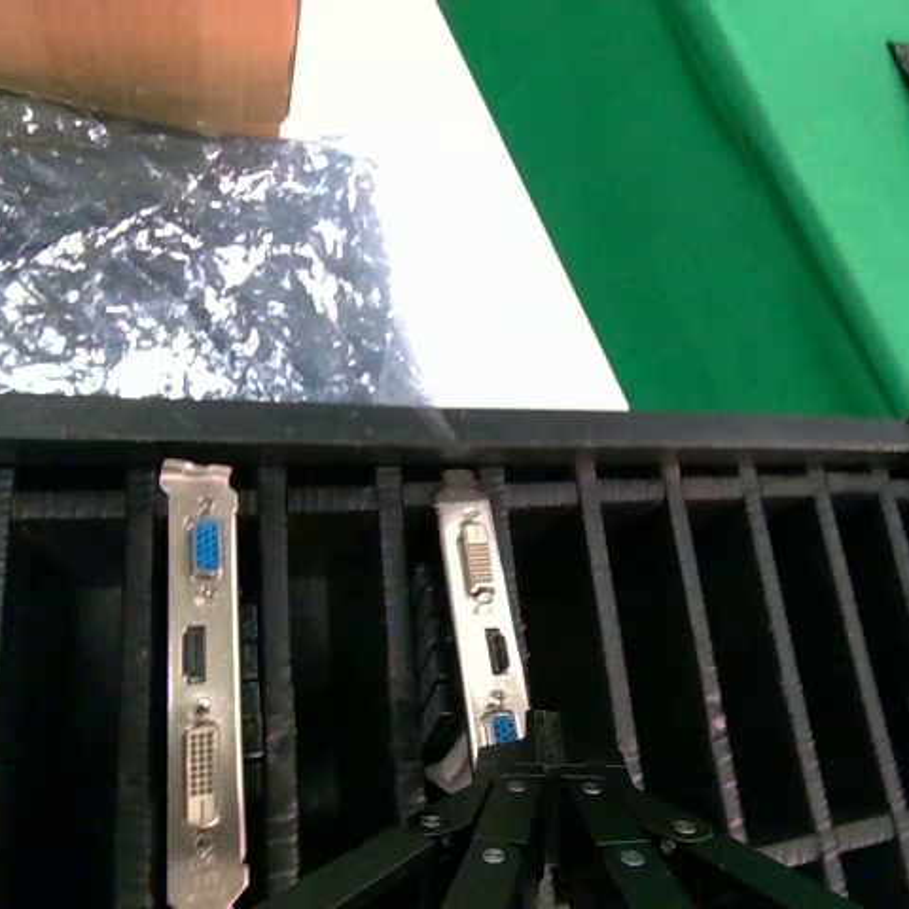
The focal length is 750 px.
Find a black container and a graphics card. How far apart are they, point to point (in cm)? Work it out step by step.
Black container: pixel (464, 428), depth ≈ 24.7 cm
Graphics card: pixel (476, 616), depth ≈ 23.2 cm
Difference in the image plane ≈ 5.9 cm
Depth difference = 24.7 - 23.2 = 1.5 cm
Distance = sqrt(difference in the image plane^2 + depth difference^2) = sqrt(5.9^2 + 1.5^2) = 6.1 cm
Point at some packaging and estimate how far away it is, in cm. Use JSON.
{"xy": [124, 264], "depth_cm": 30.6}
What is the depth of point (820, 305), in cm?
63.9
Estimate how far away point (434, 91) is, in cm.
49.0
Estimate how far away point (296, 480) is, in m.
0.238
